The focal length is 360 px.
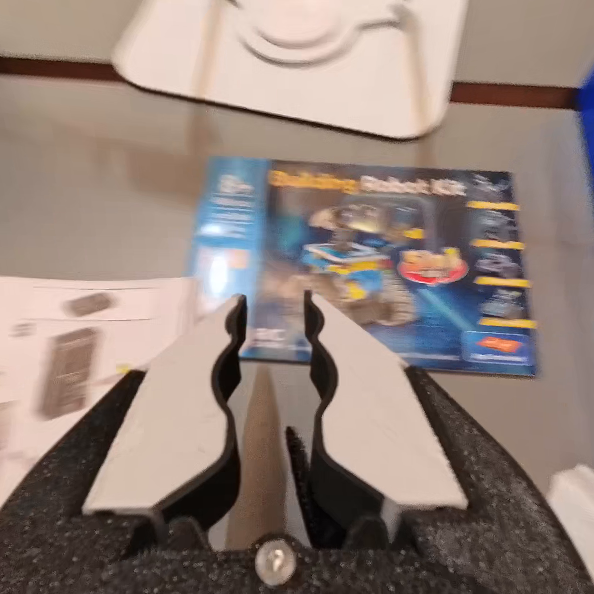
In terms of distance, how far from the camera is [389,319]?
0.195m

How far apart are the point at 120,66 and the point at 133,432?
0.281 m

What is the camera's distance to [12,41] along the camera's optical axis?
0.902 feet

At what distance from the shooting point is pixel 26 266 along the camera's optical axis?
0.659 ft

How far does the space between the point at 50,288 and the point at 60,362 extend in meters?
0.043

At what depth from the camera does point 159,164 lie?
9.19 inches

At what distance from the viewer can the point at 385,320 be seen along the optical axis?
19.4 cm

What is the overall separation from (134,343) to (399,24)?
28.8 cm

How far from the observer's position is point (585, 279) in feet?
0.682

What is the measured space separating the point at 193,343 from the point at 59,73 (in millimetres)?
272

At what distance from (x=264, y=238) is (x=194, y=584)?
0.182 m

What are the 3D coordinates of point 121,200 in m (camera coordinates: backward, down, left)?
(-0.222, -0.058, 0.108)

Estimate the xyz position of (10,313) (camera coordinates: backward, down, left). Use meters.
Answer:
(-0.174, 0.009, 0.145)

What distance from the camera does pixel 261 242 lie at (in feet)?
0.690

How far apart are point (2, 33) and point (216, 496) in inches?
14.74

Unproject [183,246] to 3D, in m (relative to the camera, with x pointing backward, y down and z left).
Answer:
(-0.210, -0.028, 0.067)

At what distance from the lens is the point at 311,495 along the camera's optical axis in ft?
0.518

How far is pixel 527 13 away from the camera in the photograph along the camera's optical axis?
0.969 ft
